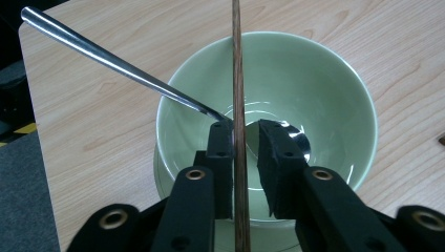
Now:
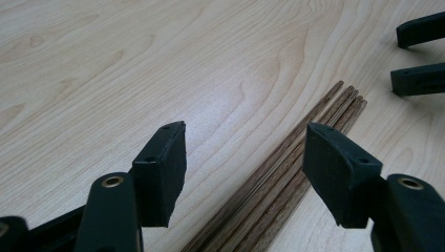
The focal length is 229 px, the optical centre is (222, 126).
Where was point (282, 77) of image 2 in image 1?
out of view
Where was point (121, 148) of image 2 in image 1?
[428, 40]
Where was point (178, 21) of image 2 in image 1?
out of view
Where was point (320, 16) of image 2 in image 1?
out of view
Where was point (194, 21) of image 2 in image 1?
out of view
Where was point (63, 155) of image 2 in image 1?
[387, 40]
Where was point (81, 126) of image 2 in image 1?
[392, 25]
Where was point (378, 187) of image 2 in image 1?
on the gripper
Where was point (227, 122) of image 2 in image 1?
out of view
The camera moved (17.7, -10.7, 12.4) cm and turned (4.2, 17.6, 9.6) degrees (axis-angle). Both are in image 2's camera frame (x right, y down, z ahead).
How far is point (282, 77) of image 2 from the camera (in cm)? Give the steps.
In image 1: out of view, so can't triangulate
Estimated depth ≈ 19.8 cm
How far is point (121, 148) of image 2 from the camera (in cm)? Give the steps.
In image 1: (428, 40)
Lens distortion: small
With the camera's turn undone = (428, 40) rotated by (-4.2, -17.6, -9.6) degrees = (311, 51)
Shift in x = 311 − 121 = 190 px
Pixels from centre = 311 − 222 = 89 px
Depth = (focal length × move right − pixels from centre × move ahead) ÷ shift = (229 × 17.7 − 89 × 12.4) ÷ 190 = (4053.3 − 1103.6) ÷ 190 = 2949.7 ÷ 190 = 15.5 cm
